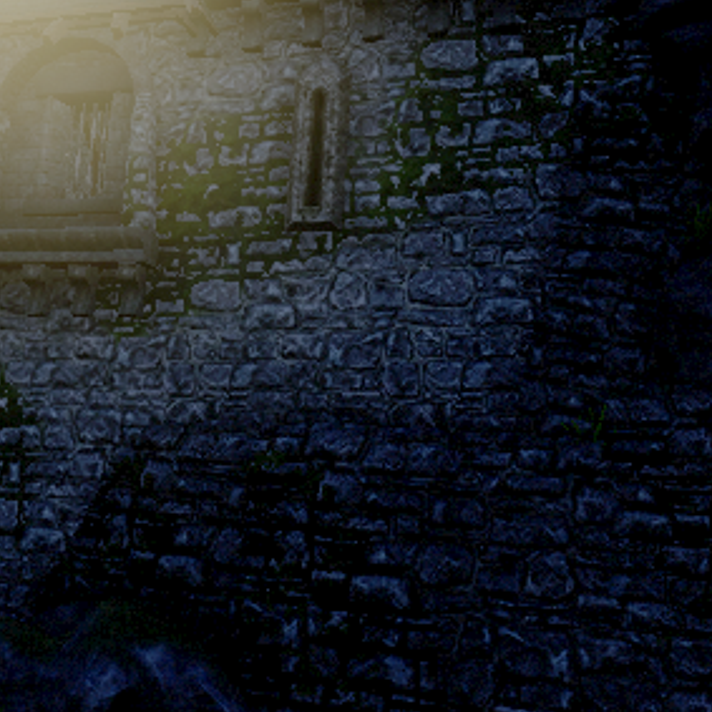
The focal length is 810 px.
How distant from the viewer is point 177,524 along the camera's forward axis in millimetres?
11734

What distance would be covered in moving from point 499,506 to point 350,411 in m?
2.54

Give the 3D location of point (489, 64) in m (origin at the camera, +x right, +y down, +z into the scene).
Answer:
(1.99, -4.34, 11.98)

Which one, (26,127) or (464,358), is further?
(26,127)

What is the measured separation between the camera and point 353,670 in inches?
408

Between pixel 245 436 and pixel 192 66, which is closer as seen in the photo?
pixel 245 436

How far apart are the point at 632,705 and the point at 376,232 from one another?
7.11 metres

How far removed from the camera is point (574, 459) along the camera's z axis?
1050cm

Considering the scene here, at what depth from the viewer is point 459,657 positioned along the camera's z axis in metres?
10.3

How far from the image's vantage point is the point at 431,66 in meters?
12.2

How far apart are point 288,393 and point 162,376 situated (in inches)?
82.9

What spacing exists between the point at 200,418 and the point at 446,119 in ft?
19.2

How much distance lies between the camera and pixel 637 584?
9.87 m

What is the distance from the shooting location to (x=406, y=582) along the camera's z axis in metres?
10.5

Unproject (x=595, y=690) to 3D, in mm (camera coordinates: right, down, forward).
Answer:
(2857, 4000, 9657)

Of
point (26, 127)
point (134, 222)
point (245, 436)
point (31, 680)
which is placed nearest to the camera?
point (31, 680)

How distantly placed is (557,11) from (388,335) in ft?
17.7

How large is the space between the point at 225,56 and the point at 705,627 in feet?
35.6

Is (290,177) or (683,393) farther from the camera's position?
(290,177)

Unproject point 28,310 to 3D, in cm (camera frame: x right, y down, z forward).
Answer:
(-532, -73, 1306)

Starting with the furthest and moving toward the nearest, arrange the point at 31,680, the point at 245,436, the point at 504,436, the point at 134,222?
the point at 134,222
the point at 245,436
the point at 504,436
the point at 31,680

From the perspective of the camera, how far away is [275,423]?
11965 mm

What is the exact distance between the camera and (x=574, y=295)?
1100cm
